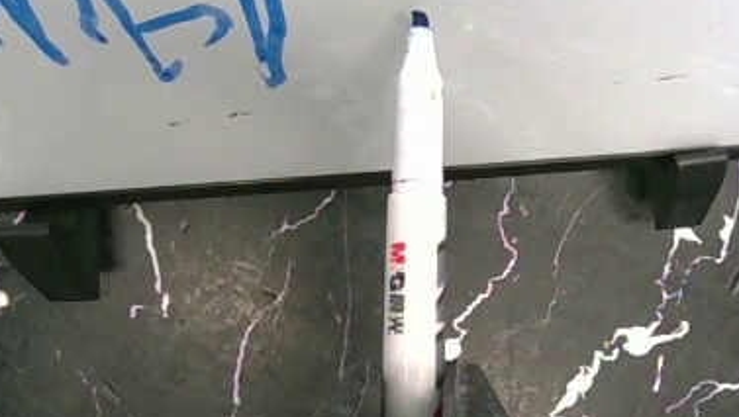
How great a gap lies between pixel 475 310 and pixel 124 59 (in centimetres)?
12.0

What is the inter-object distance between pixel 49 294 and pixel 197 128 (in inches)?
2.56

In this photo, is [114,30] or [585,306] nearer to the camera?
[114,30]

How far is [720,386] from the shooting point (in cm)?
24.5

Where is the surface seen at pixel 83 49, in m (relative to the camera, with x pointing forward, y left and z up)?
(0.163, 0.051, 0.028)

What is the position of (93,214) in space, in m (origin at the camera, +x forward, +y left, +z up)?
(0.221, 0.069, -0.002)

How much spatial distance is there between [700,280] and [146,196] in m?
0.155

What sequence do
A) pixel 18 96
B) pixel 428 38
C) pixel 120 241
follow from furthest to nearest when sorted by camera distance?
1. pixel 120 241
2. pixel 18 96
3. pixel 428 38

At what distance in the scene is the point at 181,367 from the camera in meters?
0.241

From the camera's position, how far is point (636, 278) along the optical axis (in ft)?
0.787

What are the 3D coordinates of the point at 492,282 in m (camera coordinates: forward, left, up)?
(0.239, -0.035, -0.021)

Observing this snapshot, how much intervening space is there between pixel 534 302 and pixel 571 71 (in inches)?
3.43

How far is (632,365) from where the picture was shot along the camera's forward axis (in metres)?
0.243

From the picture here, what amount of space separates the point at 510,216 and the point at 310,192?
0.183 feet

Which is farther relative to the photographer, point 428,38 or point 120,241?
point 120,241

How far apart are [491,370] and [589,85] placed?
99 millimetres

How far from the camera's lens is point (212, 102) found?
17.9 cm

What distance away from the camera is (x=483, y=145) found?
0.649 ft

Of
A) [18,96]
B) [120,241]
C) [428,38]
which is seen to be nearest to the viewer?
[428,38]

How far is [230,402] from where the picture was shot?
9.57 inches

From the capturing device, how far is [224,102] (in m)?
0.179

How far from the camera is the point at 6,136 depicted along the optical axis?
187 mm

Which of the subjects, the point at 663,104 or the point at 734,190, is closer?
the point at 663,104
